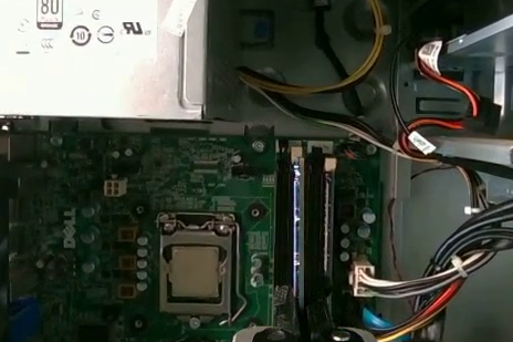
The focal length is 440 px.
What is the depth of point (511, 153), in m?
0.151
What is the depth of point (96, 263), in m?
0.285
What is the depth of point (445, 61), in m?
0.236
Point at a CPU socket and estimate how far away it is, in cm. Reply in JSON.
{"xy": [199, 241], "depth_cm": 28.0}
